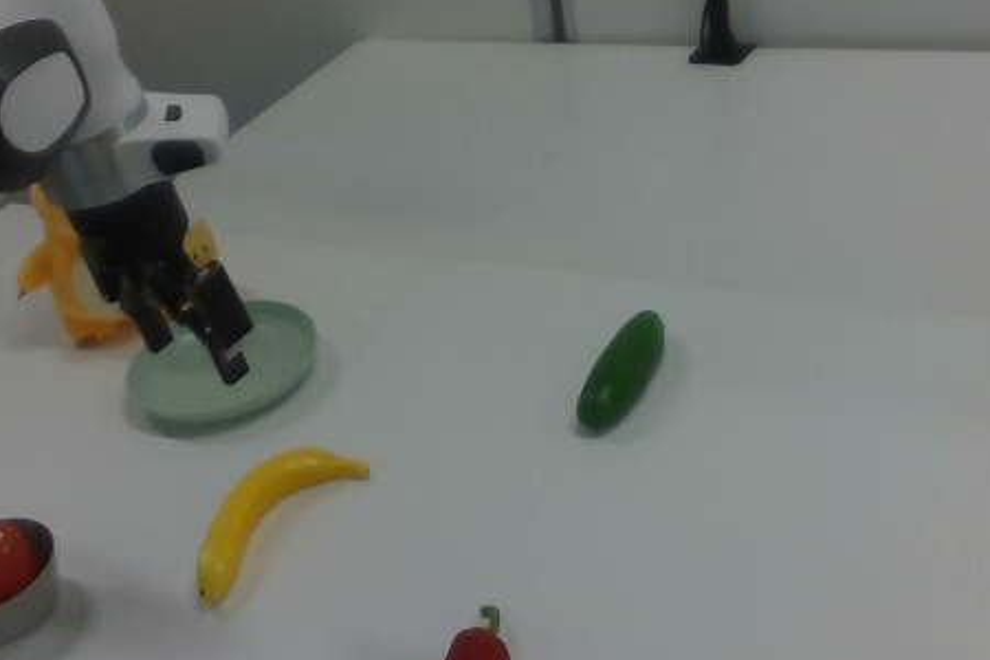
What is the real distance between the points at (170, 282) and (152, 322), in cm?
10.7
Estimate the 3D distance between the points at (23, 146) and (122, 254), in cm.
15.2
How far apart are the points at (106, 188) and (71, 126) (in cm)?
8.0
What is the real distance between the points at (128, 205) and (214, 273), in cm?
7.3
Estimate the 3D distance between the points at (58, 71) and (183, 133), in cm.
10.2
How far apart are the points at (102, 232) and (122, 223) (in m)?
0.015
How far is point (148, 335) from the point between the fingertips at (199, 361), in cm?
4.8
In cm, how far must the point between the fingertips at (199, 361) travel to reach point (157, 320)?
5.0
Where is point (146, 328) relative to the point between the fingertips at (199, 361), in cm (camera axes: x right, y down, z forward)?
-4.2, -2.5, 1.1
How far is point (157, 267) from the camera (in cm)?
92.1
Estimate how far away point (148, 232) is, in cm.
89.9
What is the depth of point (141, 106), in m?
0.871
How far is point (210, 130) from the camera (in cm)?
86.6
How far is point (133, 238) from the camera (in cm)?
89.6
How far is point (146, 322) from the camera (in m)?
1.016
